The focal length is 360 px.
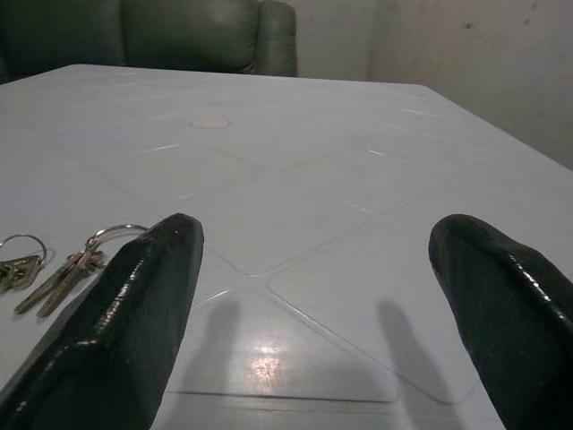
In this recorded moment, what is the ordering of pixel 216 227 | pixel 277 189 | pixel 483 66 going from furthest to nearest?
pixel 483 66
pixel 277 189
pixel 216 227

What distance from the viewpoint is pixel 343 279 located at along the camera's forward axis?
200mm

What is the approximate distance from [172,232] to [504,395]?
0.252 ft

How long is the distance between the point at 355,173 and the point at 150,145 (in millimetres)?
207

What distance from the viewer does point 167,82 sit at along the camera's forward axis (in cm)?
66.0

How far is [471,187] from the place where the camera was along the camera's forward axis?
0.32m

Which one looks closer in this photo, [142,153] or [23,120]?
[142,153]

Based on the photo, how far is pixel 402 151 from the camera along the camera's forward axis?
15.39 inches

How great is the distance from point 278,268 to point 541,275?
15.0cm

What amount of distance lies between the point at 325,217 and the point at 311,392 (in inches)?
5.34

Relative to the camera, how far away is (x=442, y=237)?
0.10m

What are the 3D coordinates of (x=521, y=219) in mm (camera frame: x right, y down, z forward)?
(176, 5, 269)

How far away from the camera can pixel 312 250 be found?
22.3 centimetres

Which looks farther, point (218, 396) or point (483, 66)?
point (483, 66)

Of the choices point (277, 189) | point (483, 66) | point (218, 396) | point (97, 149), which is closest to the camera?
point (218, 396)

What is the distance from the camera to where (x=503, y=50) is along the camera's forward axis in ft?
2.49

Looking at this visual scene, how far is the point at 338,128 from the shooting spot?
1.490 ft

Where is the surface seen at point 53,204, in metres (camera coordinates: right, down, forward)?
(-0.163, -0.006, 0.256)

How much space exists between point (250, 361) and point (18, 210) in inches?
7.91

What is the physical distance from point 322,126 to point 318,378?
0.36 meters

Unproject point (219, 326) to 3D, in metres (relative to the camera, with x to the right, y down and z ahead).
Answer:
(-0.030, 0.053, 0.169)

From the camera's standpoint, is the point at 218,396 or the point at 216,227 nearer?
the point at 218,396

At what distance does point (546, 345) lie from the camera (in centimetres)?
6.1
